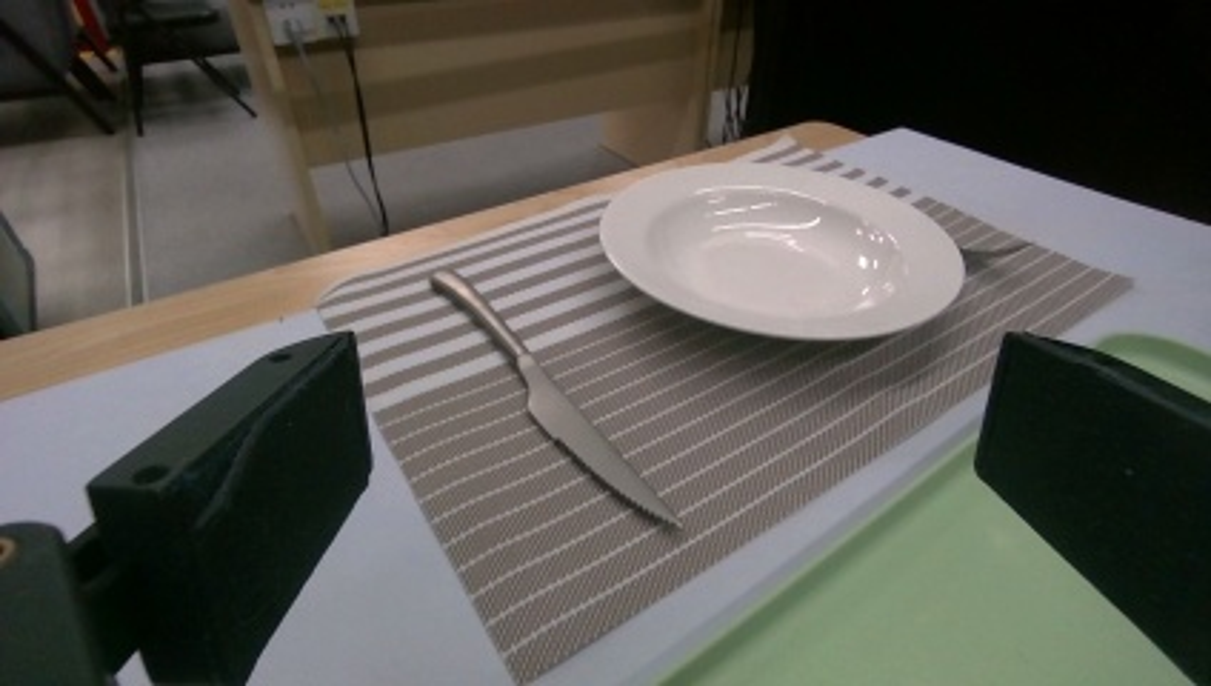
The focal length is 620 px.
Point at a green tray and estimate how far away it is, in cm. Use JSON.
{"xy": [943, 601], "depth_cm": 22.3}
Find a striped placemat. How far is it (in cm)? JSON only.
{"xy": [746, 415], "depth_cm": 30.2}
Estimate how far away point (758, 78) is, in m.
1.565
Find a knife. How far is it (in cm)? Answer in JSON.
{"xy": [558, 415], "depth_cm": 29.7}
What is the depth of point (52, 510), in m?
0.255
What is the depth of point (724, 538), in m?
0.247
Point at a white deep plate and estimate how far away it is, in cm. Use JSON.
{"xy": [775, 250], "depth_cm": 41.6}
